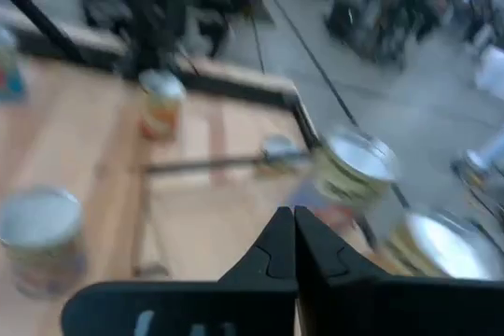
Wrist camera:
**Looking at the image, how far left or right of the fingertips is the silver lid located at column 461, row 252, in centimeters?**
Close to 11.6 cm right.

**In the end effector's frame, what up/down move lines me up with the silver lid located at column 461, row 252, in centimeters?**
You'd move 5.8 cm down.

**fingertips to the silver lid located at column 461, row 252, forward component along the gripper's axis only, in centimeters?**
About 6.4 cm along the axis.

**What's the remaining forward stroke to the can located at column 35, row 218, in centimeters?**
About 14.1 cm.

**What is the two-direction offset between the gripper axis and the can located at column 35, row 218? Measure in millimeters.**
It's 211 mm left and 78 mm down in the gripper's frame.

